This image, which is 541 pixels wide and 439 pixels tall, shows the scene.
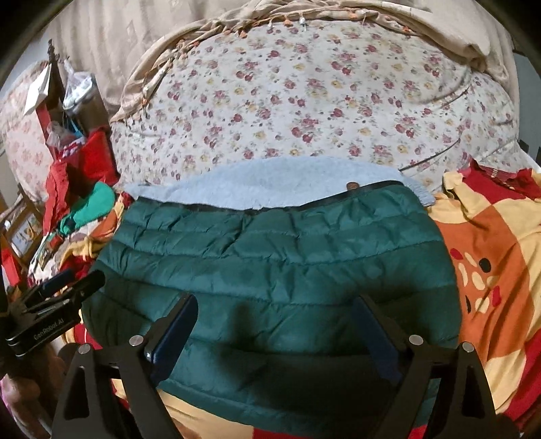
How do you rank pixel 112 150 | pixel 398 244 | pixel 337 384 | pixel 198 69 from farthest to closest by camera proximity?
pixel 112 150, pixel 198 69, pixel 398 244, pixel 337 384

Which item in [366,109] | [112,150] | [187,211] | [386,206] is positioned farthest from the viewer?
[112,150]

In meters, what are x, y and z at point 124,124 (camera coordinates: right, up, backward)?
(-0.616, 0.477, -0.605)

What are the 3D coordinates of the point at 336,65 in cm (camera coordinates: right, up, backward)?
(15.9, 43.1, -36.5)

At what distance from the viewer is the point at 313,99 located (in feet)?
1.369

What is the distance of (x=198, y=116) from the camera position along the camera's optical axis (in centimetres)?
51.6

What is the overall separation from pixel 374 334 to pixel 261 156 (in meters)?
0.481

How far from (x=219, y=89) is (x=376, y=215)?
1.752ft

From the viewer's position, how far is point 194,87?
1.563ft

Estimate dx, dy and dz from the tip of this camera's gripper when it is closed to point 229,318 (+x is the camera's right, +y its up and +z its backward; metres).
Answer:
(-0.035, -0.026, -0.024)

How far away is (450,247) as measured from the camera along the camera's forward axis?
0.265 metres

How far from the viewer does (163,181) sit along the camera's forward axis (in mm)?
591

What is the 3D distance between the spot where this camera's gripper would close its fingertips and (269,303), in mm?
37

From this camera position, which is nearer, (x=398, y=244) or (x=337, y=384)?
(x=337, y=384)

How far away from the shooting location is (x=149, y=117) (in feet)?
1.827

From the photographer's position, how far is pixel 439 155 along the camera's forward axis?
352 millimetres

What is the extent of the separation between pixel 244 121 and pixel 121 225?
1.271 ft

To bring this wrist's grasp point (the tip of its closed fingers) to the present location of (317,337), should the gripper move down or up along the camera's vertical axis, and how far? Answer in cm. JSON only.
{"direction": "down", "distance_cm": 3.5}

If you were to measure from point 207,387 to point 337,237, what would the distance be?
0.182 metres

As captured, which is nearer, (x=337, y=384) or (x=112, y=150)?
(x=337, y=384)

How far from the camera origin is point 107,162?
626 mm

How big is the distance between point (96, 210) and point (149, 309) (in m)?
0.592

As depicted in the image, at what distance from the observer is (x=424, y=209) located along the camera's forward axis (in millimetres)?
195

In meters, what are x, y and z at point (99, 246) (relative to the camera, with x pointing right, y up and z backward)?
(-0.497, -0.020, -0.446)

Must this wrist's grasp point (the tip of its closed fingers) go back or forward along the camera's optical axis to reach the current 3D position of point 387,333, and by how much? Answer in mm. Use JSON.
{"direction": "back", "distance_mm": 56}

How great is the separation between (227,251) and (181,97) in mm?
597

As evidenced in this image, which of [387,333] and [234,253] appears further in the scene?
[234,253]
